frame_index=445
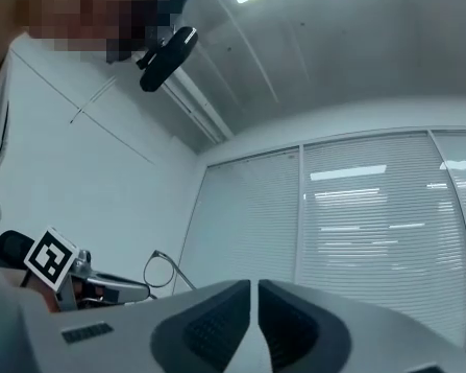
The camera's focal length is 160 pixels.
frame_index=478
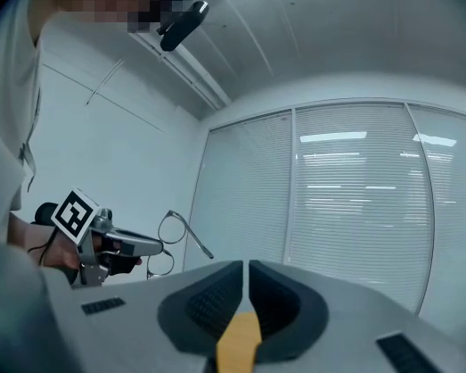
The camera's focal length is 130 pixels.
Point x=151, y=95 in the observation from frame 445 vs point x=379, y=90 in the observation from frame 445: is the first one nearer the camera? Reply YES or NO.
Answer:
NO.
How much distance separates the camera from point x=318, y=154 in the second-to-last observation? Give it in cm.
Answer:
Approx. 110.7 cm.
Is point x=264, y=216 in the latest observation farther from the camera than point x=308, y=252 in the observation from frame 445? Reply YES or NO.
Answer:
YES.
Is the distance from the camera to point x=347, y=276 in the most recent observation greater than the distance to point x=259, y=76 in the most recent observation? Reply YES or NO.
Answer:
NO.
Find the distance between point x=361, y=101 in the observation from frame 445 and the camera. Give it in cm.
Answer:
Approx. 109.0 cm.
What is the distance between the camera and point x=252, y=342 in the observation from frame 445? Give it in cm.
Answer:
Approx. 68.7 cm.
